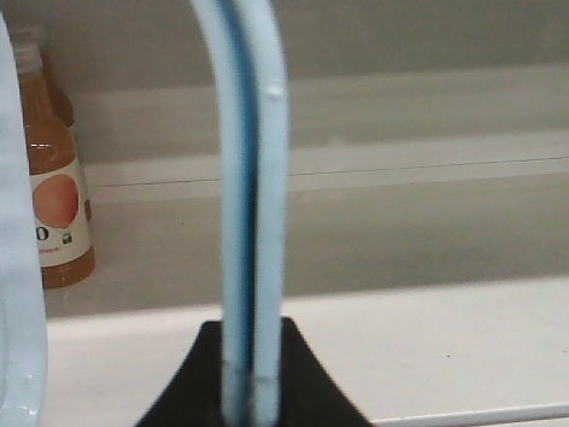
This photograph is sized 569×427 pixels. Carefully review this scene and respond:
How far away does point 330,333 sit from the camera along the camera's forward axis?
1.480ft

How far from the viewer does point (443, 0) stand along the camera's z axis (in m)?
0.61

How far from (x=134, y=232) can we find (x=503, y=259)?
13.76 inches

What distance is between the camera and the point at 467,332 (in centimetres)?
45.0

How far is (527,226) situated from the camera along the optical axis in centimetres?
58.9

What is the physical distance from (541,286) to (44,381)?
0.40 metres

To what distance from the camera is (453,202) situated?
2.082 feet

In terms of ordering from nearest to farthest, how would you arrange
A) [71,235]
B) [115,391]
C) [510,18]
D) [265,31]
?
[265,31], [115,391], [71,235], [510,18]

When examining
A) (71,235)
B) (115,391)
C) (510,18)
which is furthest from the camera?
(510,18)

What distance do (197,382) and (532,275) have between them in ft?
1.56

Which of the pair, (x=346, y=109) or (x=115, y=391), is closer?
(x=115, y=391)

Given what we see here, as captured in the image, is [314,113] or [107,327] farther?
[314,113]

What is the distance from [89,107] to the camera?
0.61 metres

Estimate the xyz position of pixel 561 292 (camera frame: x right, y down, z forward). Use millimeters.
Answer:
(220, 63, 491)

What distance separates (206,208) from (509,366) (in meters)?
0.34

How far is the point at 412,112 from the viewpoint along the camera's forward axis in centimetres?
66.1

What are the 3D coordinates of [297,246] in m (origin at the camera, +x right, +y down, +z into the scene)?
(0.012, 0.032, 0.565)

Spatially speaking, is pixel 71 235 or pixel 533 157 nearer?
pixel 71 235

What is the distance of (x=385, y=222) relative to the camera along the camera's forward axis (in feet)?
1.97

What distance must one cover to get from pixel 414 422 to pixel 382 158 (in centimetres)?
35.7

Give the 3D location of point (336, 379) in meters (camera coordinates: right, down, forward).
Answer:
(0.036, 0.114, 0.411)

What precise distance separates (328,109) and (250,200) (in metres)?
0.57

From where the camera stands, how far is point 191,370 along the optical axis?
9.6 centimetres
